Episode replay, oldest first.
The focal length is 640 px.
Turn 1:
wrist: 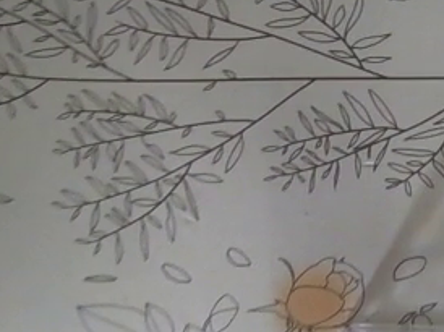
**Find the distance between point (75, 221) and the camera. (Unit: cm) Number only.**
15.7

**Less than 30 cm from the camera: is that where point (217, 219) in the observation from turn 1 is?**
yes

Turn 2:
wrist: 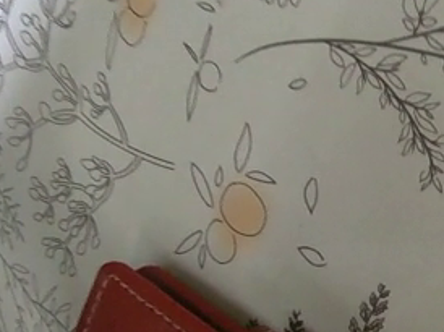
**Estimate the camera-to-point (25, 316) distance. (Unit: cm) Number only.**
19.5

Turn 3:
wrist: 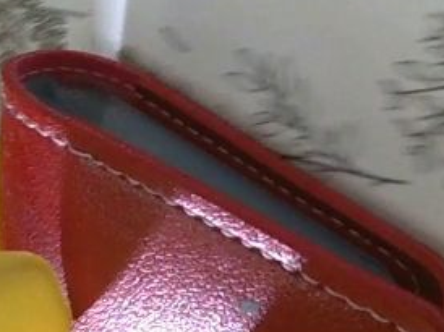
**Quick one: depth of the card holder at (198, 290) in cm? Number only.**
8.3

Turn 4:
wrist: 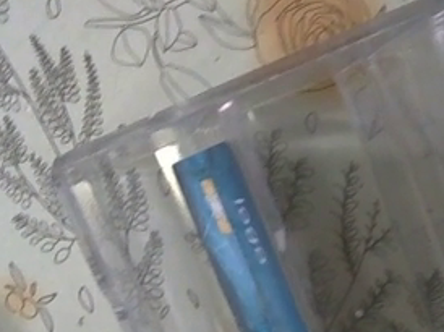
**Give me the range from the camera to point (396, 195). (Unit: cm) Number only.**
14.2

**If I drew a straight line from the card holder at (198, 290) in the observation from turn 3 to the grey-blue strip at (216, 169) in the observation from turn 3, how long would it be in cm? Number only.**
1.9

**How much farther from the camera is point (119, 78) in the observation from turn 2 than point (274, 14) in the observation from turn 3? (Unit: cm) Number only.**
7.6

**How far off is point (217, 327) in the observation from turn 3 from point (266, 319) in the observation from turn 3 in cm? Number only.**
0.8

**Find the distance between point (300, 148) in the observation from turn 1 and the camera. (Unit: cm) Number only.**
14.3

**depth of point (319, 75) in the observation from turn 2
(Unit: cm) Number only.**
12.3

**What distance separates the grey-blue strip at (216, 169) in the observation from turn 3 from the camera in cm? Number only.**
9.3

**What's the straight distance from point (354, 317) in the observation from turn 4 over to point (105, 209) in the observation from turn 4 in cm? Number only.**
6.5

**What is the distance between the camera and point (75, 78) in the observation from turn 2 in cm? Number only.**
17.4

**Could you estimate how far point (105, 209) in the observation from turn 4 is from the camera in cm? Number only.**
15.7

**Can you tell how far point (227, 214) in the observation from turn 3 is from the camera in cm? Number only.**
7.8

